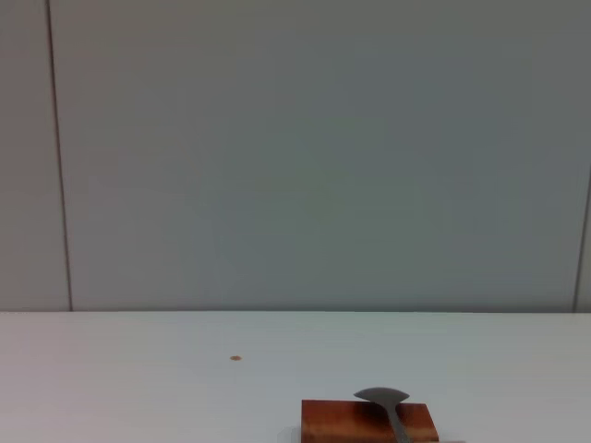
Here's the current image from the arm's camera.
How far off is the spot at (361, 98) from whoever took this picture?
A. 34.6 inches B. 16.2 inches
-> B.
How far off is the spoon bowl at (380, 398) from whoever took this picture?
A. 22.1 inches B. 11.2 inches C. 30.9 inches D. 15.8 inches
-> B.
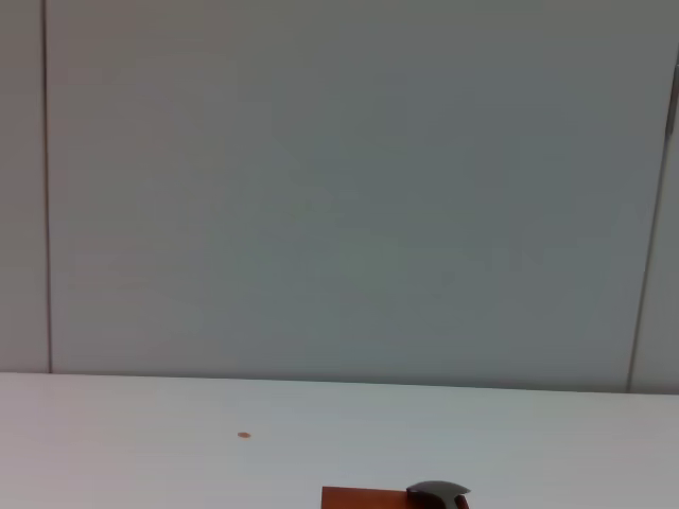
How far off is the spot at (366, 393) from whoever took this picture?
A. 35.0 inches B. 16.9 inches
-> B.
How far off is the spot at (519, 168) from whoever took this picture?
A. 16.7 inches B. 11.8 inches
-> A.
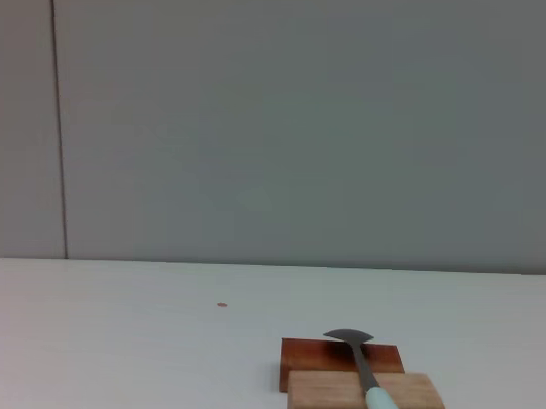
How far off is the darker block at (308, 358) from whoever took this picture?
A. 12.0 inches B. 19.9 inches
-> A.
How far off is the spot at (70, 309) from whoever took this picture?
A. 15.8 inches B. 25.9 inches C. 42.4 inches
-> A.
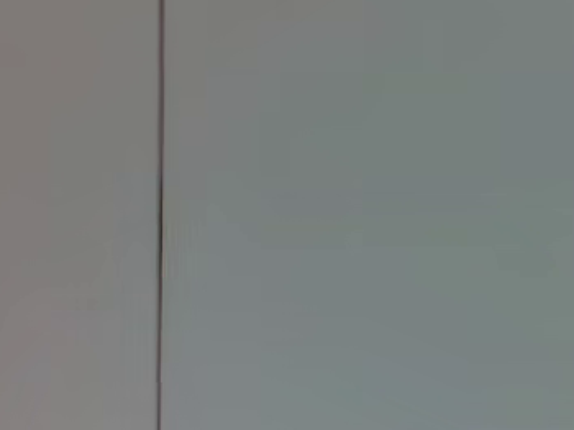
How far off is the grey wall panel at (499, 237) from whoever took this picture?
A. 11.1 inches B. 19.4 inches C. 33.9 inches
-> B.
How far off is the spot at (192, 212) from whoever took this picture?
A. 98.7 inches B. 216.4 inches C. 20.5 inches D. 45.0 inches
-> C.
